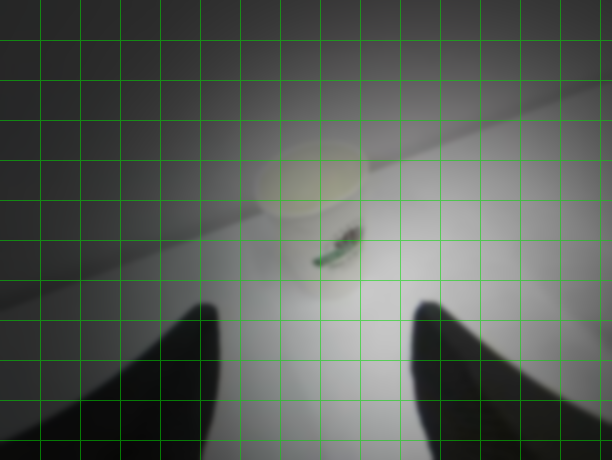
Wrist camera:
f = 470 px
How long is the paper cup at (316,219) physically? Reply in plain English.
In the real world, the longest dimension of the paper cup at (316,219) is about 0.125 metres.
